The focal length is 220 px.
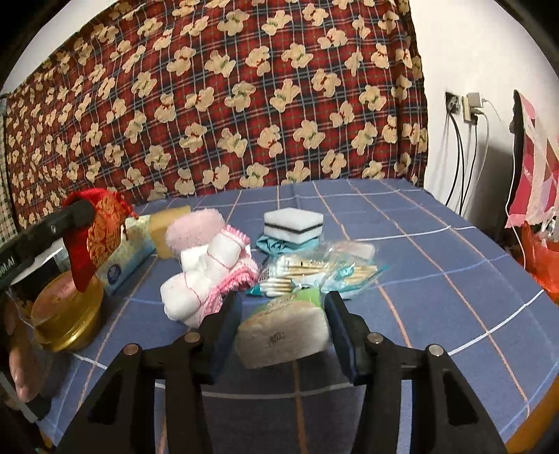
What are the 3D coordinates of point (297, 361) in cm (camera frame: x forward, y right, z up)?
(13.7, 1.1, -8.7)

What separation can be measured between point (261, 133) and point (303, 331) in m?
0.484

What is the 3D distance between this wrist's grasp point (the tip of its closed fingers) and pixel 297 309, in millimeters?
32

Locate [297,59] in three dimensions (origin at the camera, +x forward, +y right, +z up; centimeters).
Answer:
(37.3, 3.6, 43.0)

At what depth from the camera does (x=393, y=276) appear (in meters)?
0.204

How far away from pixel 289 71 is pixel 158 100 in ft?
1.055

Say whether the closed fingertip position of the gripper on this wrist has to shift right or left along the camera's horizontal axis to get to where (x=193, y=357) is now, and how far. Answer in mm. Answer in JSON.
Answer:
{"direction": "left", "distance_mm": 34}

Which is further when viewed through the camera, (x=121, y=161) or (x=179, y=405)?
(x=121, y=161)

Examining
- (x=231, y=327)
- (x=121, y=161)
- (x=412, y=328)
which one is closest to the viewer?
(x=231, y=327)

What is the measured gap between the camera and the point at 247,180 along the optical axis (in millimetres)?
530

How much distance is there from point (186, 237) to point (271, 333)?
0.560 feet

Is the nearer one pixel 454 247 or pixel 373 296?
pixel 373 296

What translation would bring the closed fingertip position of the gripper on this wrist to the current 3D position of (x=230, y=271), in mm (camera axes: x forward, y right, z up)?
(45, -44, 11)

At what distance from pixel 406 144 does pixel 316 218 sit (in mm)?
423

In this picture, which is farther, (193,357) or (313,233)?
(313,233)

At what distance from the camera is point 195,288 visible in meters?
0.160

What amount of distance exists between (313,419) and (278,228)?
19.7 cm

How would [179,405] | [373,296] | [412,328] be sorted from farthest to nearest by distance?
[373,296]
[412,328]
[179,405]

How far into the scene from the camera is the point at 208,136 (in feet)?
1.483

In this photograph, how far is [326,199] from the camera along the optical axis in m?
0.418

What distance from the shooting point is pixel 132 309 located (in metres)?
0.183

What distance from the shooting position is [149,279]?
231 mm

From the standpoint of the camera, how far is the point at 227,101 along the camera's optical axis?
0.411 m

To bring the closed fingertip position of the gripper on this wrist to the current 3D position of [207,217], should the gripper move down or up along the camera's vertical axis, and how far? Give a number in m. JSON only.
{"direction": "up", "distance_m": 0.062}

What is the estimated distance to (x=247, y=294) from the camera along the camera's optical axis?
202 millimetres

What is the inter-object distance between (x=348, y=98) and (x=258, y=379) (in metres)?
0.561

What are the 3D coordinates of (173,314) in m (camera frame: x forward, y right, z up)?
(0.139, -0.081, -0.055)
